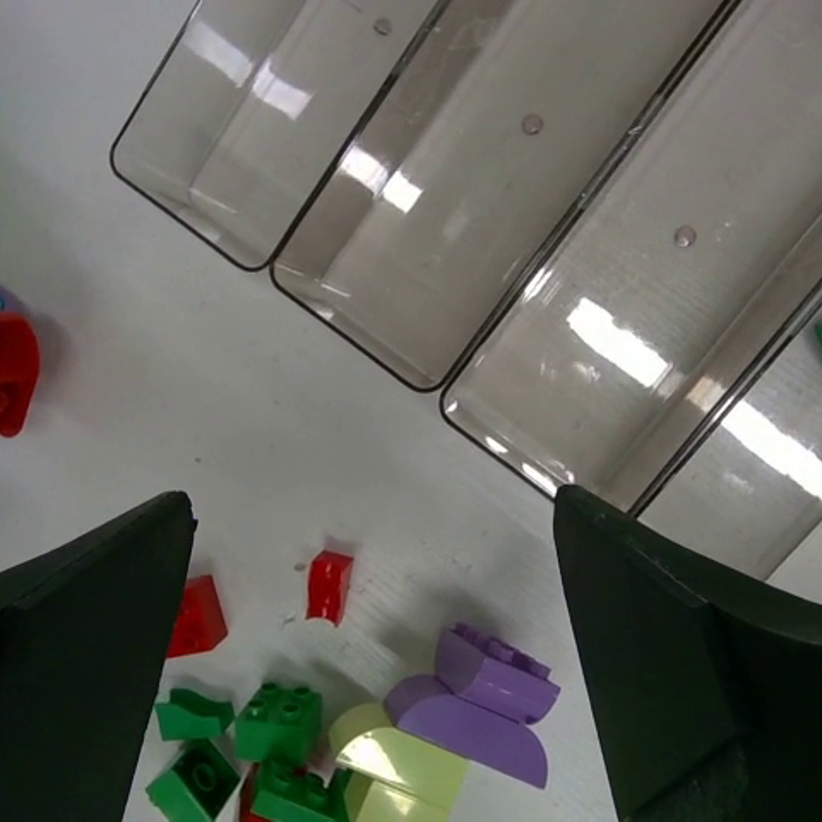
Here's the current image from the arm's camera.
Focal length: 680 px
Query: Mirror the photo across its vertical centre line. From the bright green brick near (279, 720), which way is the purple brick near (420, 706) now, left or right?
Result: Left.
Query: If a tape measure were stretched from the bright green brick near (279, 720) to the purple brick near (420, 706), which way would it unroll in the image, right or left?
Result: Right.
